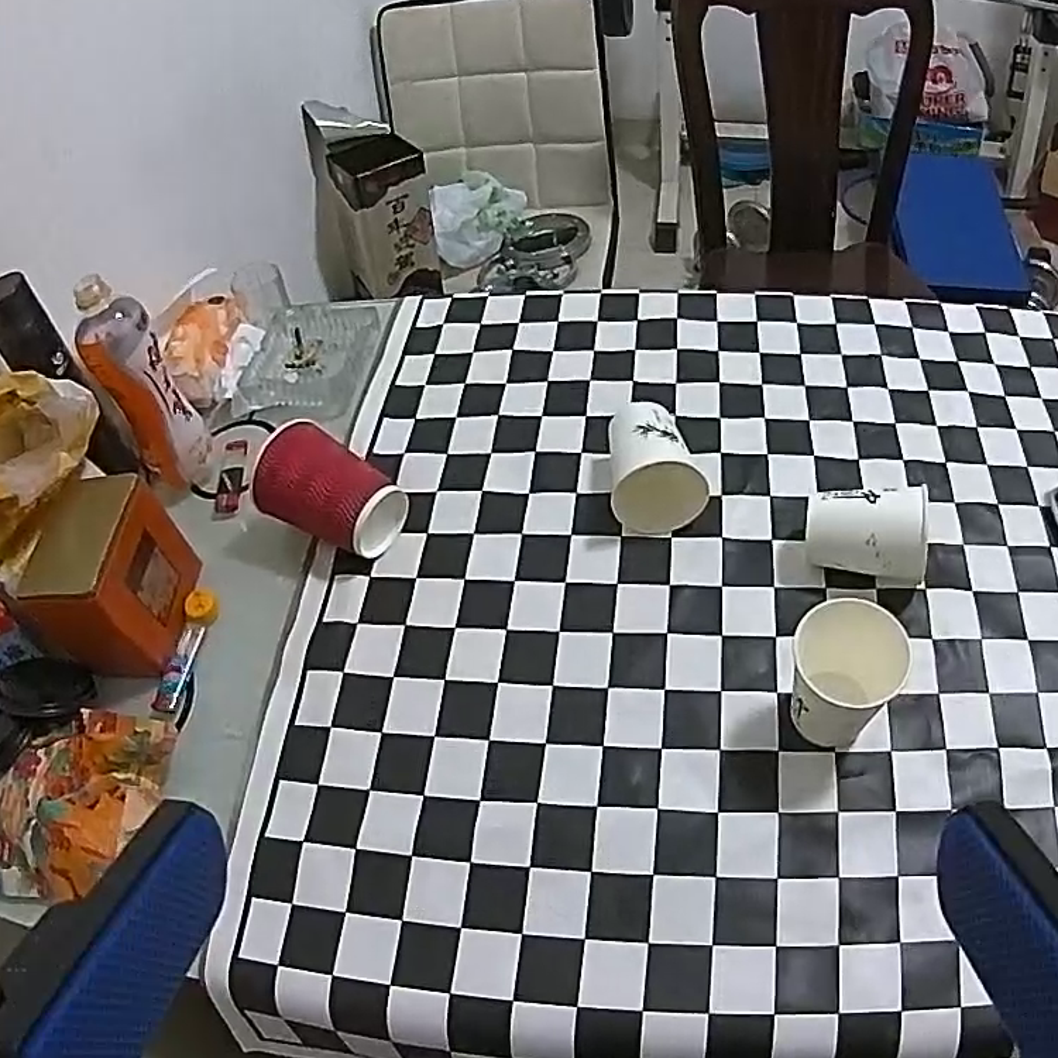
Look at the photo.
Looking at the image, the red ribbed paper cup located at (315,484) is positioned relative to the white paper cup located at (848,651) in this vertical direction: up.
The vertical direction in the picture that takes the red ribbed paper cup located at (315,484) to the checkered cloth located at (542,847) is down.
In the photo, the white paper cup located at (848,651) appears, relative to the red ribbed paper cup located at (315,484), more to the right.
